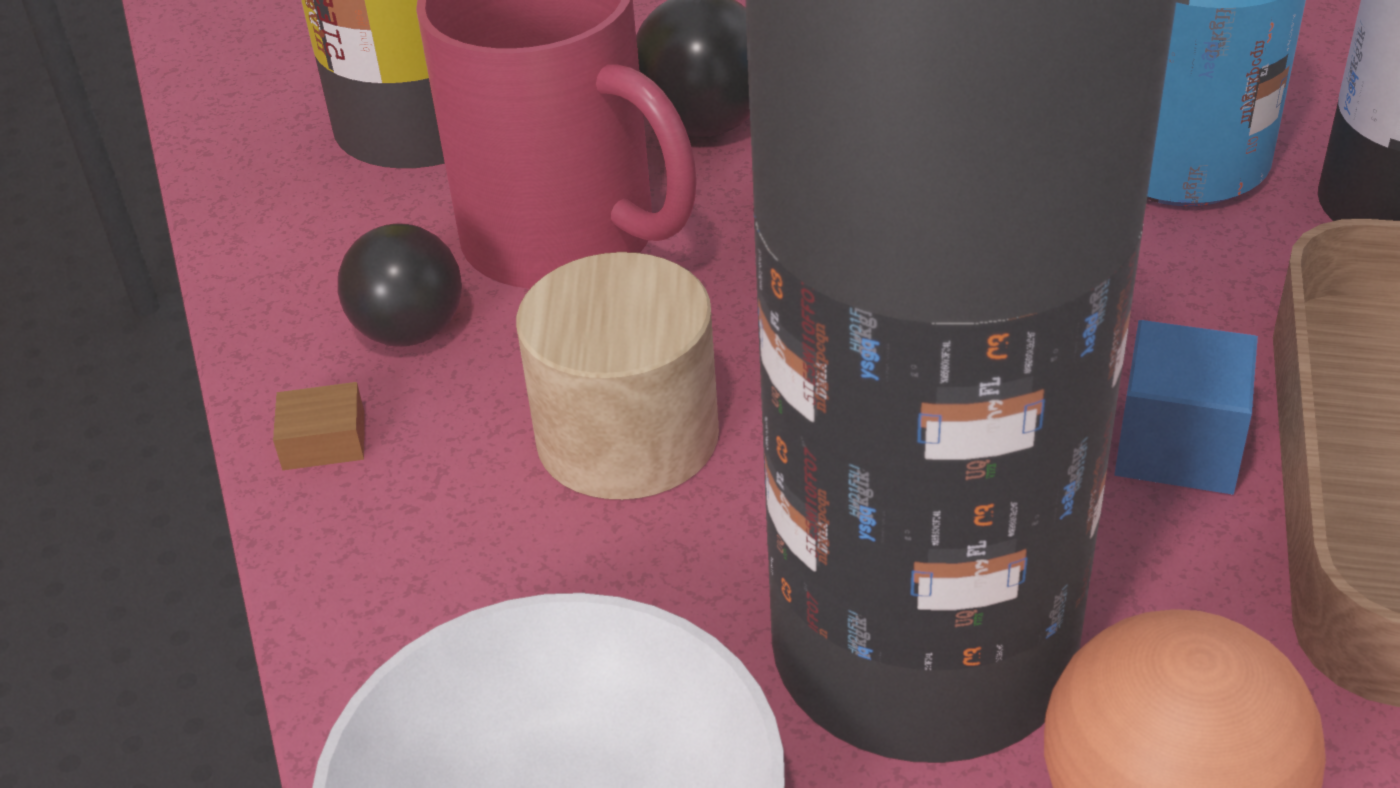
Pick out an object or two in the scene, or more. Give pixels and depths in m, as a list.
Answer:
- ball (699,62): 0.648 m

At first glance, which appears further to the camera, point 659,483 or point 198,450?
point 198,450

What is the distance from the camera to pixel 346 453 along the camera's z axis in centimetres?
55.7

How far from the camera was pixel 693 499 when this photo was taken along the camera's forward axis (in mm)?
538

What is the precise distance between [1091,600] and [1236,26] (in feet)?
0.700

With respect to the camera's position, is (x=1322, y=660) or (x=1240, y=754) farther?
(x=1322, y=660)

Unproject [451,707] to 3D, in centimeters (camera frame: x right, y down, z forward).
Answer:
(-6.8, 8.6, 46.4)

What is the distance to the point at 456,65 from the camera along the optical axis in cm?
56.6

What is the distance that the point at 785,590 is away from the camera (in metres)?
0.451

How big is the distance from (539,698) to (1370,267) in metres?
0.321

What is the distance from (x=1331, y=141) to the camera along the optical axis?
620mm

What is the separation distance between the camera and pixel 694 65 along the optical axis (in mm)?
649

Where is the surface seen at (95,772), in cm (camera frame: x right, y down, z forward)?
(-48.4, 30.3, 136.1)

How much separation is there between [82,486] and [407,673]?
1.254 m

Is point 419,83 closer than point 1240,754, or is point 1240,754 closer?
point 1240,754

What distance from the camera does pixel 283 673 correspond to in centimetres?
49.5

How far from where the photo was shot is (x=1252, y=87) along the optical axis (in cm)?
59.8

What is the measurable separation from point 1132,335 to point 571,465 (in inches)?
7.88
